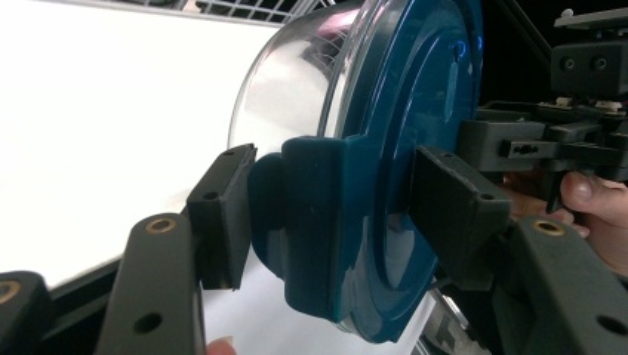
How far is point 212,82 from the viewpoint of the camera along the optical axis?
1.624 ft

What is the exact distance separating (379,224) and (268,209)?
0.035m

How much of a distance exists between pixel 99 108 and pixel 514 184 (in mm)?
417

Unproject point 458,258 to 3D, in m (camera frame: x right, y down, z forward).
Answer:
(0.037, 0.021, 0.082)

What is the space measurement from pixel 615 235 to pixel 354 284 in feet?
0.673

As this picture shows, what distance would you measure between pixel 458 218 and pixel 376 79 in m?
0.043

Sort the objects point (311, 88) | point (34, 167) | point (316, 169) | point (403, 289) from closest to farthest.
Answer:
point (316, 169) < point (311, 88) < point (403, 289) < point (34, 167)

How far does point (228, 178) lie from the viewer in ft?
0.279

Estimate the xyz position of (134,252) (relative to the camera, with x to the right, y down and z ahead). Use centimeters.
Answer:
(-3.6, 1.5, 6.3)

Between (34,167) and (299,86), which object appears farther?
(34,167)

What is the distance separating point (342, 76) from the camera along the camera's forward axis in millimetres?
93

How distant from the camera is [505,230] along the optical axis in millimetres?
75

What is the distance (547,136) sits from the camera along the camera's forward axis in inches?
6.00

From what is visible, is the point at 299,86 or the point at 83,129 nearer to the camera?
the point at 299,86

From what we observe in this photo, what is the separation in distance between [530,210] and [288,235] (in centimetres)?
19.3

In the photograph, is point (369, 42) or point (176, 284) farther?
point (369, 42)

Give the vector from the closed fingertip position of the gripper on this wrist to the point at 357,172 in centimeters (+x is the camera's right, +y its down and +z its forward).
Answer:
(0.2, -0.8, -2.5)

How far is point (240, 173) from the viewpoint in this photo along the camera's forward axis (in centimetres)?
9.0

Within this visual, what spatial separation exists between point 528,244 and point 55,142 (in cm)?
39.4

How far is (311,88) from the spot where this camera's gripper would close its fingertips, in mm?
40

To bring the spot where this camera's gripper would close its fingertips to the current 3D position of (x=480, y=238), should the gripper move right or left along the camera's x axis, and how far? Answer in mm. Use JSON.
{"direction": "right", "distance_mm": 30}

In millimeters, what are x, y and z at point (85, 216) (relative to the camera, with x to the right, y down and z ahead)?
(-217, 38, 304)

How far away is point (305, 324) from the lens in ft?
1.353

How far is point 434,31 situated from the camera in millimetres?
111

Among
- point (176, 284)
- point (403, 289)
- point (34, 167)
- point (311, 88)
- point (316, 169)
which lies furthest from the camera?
point (34, 167)

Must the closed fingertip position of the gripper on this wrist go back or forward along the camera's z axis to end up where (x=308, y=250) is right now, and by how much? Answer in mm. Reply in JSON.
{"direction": "back", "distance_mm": 20}

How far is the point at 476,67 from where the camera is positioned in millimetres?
167
